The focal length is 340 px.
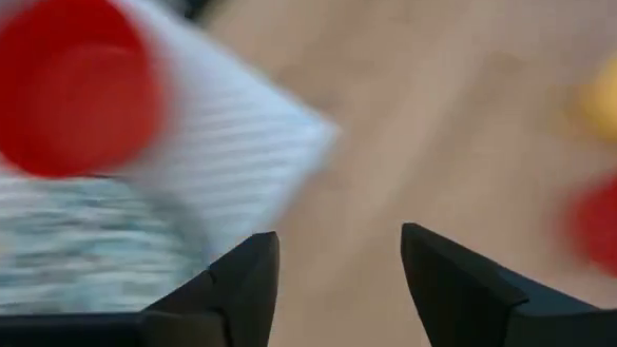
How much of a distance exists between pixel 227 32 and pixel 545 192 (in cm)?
40.2

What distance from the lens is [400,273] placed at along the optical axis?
0.35 m

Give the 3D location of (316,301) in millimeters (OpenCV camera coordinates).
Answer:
(9, 131, 349)

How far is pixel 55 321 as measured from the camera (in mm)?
35

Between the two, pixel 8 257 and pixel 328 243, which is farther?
pixel 328 243

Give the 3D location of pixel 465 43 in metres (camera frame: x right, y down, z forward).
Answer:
(0.184, -0.152, 0.401)

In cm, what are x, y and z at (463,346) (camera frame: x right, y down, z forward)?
(3.3, 3.7, 7.2)

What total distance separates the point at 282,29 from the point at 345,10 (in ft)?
0.26

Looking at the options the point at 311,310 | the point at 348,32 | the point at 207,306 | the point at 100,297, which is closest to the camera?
the point at 207,306

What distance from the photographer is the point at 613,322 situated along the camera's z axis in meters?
0.04

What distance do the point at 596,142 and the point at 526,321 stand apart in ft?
1.43

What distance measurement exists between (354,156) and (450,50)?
0.566 ft

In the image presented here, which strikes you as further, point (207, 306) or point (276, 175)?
point (276, 175)

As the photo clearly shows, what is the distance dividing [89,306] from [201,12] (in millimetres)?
333

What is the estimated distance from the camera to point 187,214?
229mm

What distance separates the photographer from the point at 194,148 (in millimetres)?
238

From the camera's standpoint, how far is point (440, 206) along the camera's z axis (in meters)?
0.37

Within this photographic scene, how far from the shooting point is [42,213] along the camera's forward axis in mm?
229

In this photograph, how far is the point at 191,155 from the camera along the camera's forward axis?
23.7 cm

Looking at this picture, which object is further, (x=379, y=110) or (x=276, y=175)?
(x=379, y=110)

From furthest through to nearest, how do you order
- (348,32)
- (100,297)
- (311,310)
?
(348,32) → (311,310) → (100,297)

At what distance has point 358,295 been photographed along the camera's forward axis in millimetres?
349

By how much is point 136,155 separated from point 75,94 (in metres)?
0.07
